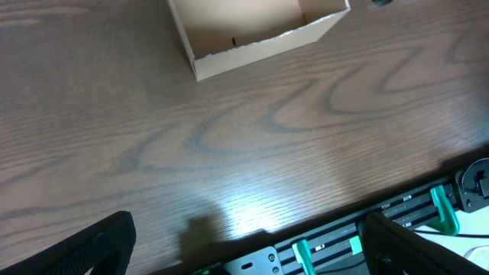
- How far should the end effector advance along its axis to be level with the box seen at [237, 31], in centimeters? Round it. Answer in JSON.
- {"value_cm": 32}
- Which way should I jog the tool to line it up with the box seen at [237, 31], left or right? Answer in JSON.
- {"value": "left"}
